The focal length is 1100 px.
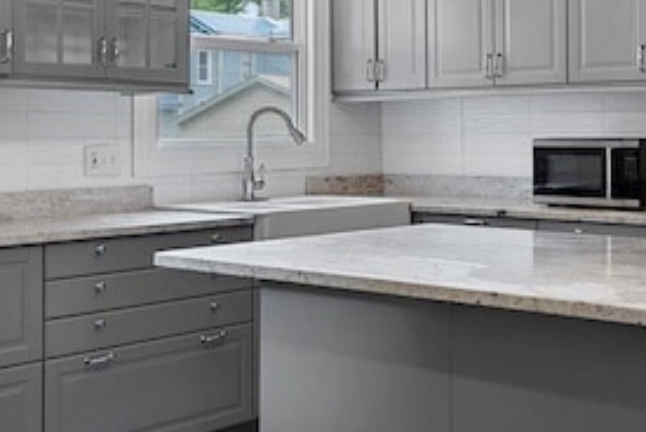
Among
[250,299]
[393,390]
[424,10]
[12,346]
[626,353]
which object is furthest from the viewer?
[424,10]

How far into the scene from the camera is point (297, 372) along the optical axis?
288cm

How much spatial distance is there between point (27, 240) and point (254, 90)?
197 cm

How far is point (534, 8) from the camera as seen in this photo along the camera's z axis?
4.85 meters

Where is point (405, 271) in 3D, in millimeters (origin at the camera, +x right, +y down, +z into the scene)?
(186, 123, 2463)

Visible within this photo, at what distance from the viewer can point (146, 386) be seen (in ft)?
13.5

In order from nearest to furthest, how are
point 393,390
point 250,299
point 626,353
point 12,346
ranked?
point 626,353, point 393,390, point 12,346, point 250,299

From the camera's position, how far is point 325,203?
16.4 ft

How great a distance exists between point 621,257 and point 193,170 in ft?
8.97

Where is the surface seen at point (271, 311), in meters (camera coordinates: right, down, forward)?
(-0.13, 0.25, 2.93)

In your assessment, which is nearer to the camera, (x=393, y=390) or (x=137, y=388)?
(x=393, y=390)

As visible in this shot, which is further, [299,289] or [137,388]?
[137,388]

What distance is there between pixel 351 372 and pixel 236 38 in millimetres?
2879

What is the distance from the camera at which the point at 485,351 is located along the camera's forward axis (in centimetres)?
248

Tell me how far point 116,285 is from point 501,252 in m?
1.67

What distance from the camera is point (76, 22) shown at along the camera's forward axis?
4155 millimetres

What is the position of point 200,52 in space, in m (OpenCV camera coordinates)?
(-0.57, -0.77, 5.18)

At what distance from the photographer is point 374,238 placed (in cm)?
318

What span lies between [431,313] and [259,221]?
1.92 metres

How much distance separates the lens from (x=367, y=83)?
5.55 metres

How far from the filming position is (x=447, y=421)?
256 cm

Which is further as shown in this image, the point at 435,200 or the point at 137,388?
the point at 435,200

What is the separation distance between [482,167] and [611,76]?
1.10 meters
